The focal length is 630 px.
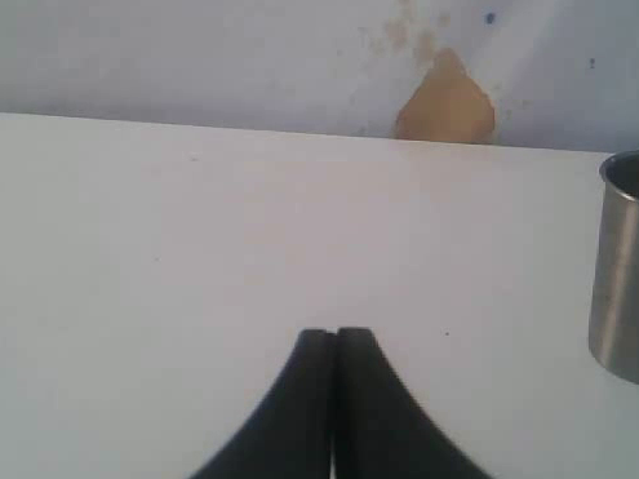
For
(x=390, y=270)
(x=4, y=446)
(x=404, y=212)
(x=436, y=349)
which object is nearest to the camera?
(x=4, y=446)

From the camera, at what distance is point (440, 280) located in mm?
460

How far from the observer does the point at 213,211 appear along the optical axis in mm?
545

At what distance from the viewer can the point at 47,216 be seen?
528 millimetres

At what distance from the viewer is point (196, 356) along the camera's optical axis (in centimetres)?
38.1

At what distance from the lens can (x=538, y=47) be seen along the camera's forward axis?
2.155 feet

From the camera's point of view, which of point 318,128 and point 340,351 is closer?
point 340,351

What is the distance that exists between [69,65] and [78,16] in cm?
6.1

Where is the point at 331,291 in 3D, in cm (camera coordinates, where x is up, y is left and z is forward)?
(-3.6, -0.8, 44.5)

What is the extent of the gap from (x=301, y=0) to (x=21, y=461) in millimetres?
509

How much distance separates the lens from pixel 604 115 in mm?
690

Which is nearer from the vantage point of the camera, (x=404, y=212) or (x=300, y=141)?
(x=404, y=212)

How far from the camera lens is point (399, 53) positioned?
0.68 m

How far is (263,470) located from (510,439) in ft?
0.95

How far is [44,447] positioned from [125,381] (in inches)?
2.10

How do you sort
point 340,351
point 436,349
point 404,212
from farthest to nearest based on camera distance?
point 404,212
point 436,349
point 340,351

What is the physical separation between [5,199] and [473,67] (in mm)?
478

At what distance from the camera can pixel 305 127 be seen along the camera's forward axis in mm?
734

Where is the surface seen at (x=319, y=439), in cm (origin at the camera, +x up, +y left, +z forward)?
(-2.5, 0.0, 8.1)

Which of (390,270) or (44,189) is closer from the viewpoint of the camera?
(390,270)

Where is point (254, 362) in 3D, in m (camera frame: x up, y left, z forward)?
(-0.071, 0.038, 0.379)

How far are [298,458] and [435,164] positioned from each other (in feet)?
1.96

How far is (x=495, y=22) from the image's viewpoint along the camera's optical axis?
648 mm
